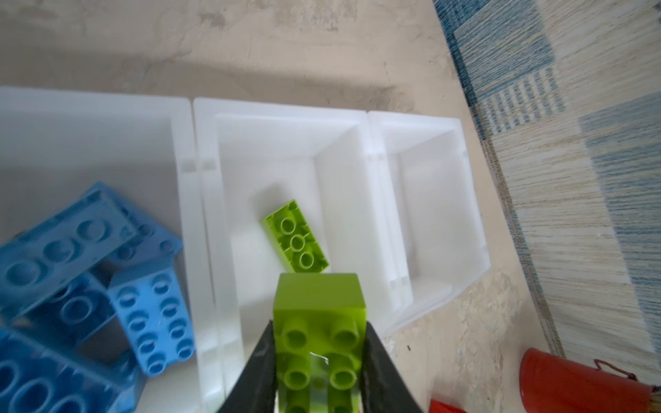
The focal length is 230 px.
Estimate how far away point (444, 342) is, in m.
0.291
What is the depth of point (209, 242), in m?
0.119
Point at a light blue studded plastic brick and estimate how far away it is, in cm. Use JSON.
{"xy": [51, 382], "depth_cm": 10.7}
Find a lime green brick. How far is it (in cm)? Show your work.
Location: (292, 240)
Edges: (276, 252), (312, 233)
Size in the image = sqrt((312 - 276)**2 + (252 - 233)**2) = 41 px
Real size ~ 3.4 cm
Depth = focal length * real size / size in the image = 230 * 3.4 / 41 = 19.1 cm
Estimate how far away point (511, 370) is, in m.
0.343
